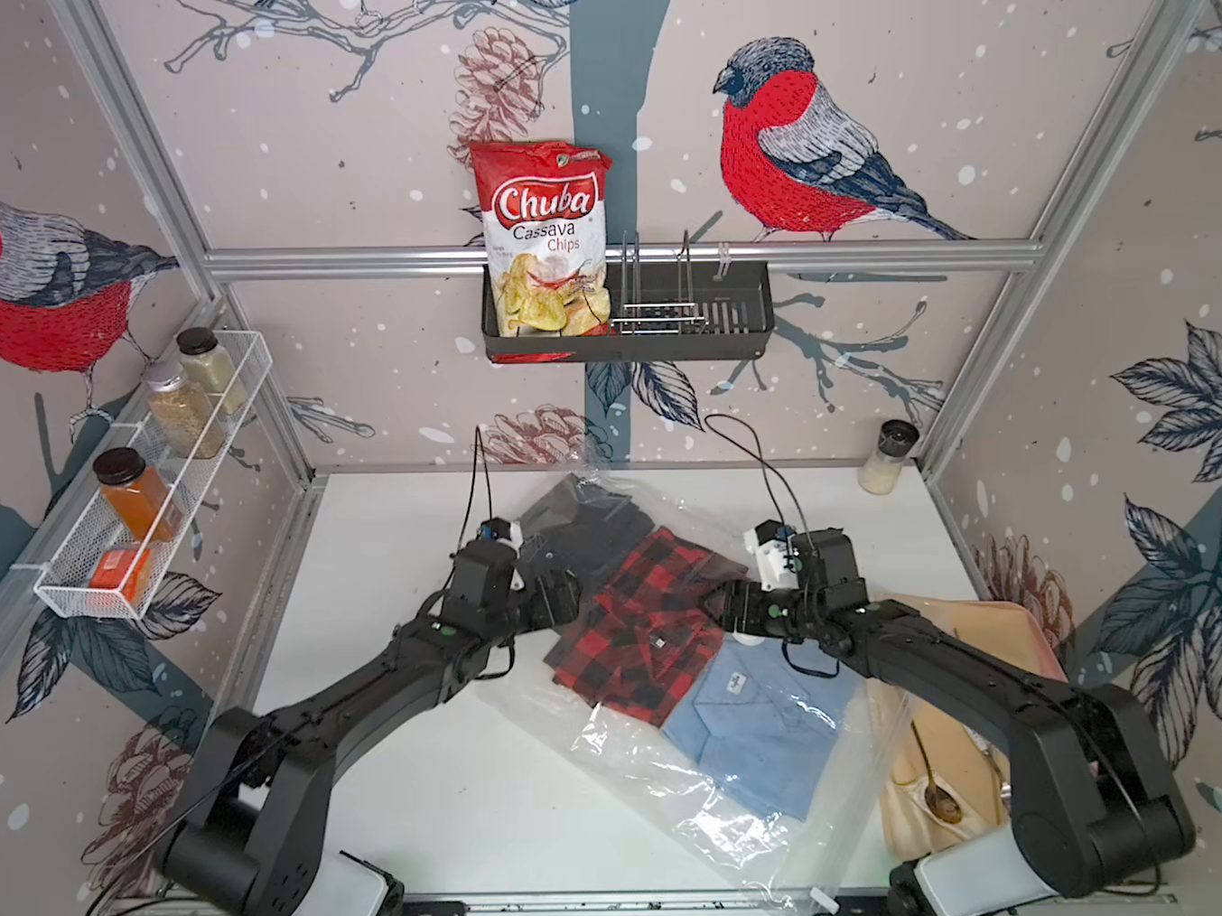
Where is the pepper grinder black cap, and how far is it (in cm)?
(896, 439), 111.6 cm
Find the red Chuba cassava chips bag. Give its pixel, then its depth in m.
(543, 207), 0.831 m
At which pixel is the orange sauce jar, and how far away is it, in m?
(132, 489), 0.670 m
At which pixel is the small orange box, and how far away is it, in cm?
(115, 571), 68.2 cm
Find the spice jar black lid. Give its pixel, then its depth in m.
(194, 341), 0.817 m
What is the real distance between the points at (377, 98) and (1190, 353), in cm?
100.4
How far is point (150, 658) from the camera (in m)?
0.857
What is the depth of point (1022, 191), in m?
0.915
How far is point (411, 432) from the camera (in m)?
1.241
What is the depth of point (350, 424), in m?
1.218
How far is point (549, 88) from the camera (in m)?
0.823
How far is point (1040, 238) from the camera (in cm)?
93.2
